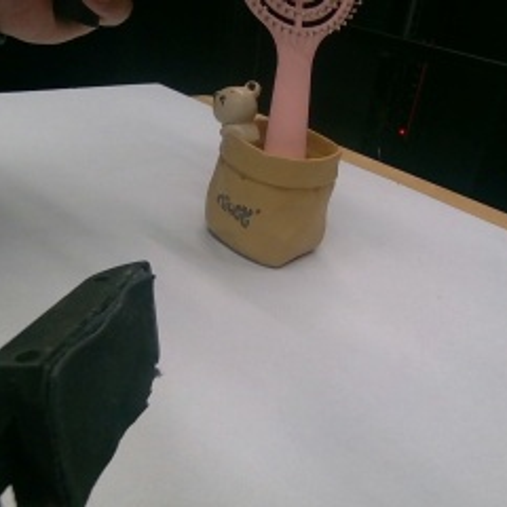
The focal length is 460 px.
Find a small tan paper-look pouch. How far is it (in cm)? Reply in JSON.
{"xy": [269, 191], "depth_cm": 27.7}
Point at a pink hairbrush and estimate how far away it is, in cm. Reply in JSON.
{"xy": [298, 22], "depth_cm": 26.0}
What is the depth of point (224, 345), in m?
0.24
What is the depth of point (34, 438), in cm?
5.9
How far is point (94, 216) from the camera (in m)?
0.32
